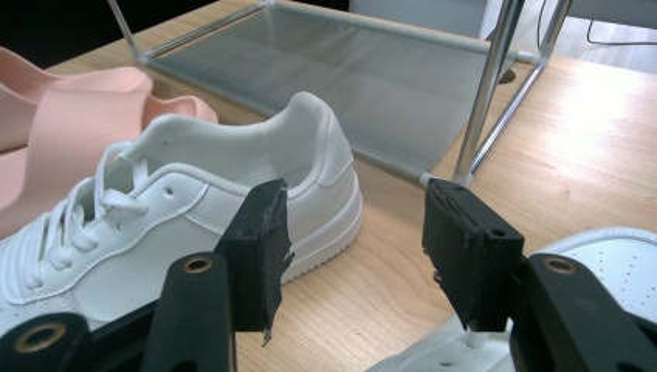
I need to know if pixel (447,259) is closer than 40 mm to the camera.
No
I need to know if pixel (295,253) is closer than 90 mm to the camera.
No
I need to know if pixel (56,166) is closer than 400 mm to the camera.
Yes
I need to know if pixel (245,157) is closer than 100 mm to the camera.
No
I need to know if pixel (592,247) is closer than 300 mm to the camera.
Yes
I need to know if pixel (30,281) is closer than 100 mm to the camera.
No
